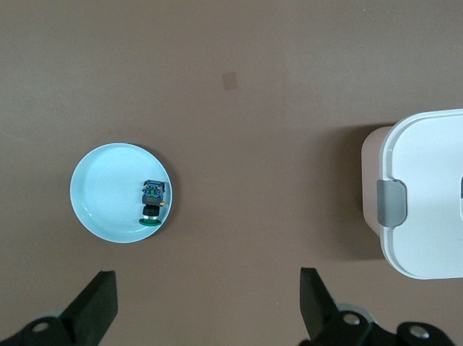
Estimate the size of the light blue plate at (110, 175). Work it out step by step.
Real size ≈ 18.5 cm
Opposite edges: (70, 193), (172, 193)
Apparent size = 172 - 70 = 102 px
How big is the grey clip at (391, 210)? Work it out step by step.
Real size ≈ 6.3 cm
Opposite edges: (391, 180), (391, 227)
Apparent size = 227 - 180 = 47 px
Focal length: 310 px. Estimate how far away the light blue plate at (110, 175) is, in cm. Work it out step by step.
Depth = focal length × real size / apparent size = 310 × 18.5 / 102 = 56.2 cm
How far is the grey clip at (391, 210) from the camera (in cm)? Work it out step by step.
Depth = focal length × real size / apparent size = 310 × 6.3 / 47 = 41.6 cm
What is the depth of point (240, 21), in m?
0.539
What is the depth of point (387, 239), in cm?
42.9
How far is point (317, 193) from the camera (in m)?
0.573
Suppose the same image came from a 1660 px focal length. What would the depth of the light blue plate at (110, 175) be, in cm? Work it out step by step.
Depth = focal length × real size / apparent size = 1660 × 18.5 / 102 = 301.1 cm
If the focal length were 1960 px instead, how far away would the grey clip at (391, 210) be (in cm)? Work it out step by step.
Depth = focal length × real size / apparent size = 1960 × 6.3 / 47 = 262.7 cm
